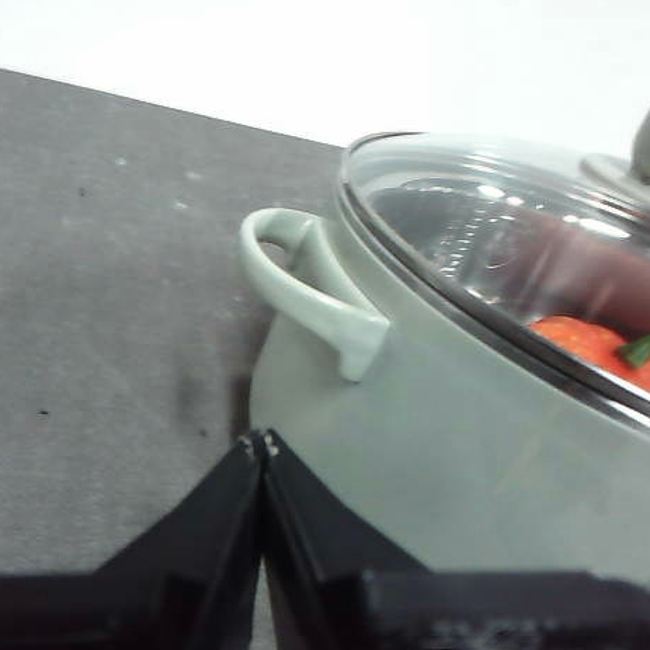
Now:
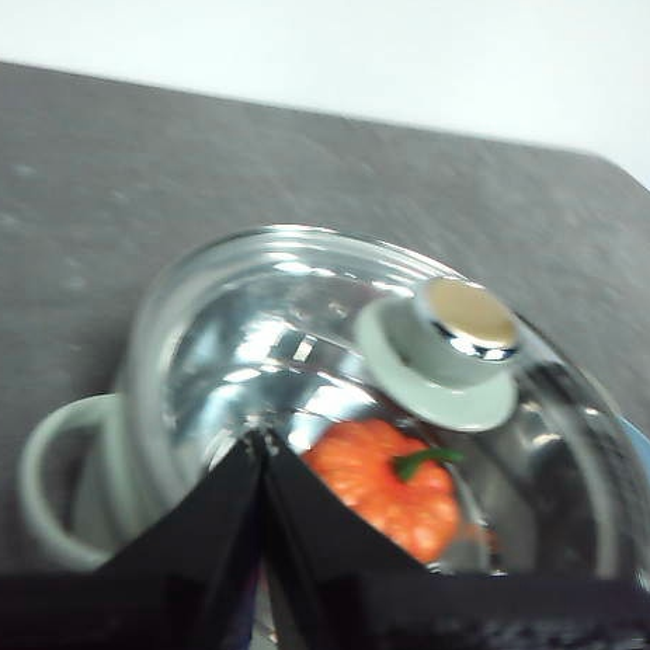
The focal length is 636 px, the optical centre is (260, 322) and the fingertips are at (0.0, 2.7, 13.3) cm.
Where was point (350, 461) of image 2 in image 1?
[569, 337]
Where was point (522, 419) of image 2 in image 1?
out of view
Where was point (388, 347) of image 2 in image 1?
[626, 171]
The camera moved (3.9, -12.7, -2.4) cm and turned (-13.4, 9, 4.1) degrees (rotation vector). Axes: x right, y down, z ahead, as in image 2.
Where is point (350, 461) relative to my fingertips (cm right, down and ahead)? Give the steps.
Match in image 1: (569, 337)
Lens distortion: small
Without the rotation = (569, 337) rotated by (13.4, -9, -4.1) degrees = (454, 172)
Parallax in y = 172 - 461 = -289 px
Pixels from centre = 172 - 322 = -150 px
Depth = (focal length × move down - pixels from centre × move ahead) / parallax = (636 × (-12.7) - (-150) × (-2.4)) / (-289) = (-8077.2 - 360) / (-289) = -8437.2 / (-289) = 29.2 cm
Right of the camera = (x - centre x) × depth / focal length = (350 - 260) × 29.2 / 636 = 4.1 cm
Down from the camera = (y - centre y) × depth / focal length = (461 - 322) × 29.2 / 636 = 6.4 cm
From the fingertips = (right, down, depth) - fingertips = (4.1, 6.4, 29.2) - (0.0, 2.7, 13.3) = (4.1, 3.7, 15.9) cm
Would closing now pinch that exact spot? no
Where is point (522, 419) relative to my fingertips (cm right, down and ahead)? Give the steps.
Match in image 1: out of view, so can't triangulate
Estimated depth ≈ 34.7 cm
Right of the camera = (x - centre x) × depth / focal length = (522 - 260) × 34.7 / 636 = 14.3 cm
Down from the camera = (y - centre y) × depth / focal length = (419 - 322) × 34.7 / 636 = 5.3 cm
From the fingertips = (right, down, depth) - fingertips = (14.3, 5.3, 34.7) - (0.0, 2.7, 13.3) = (14.3, 2.6, 21.4) cm
Would closing now pinch that exact spot? no
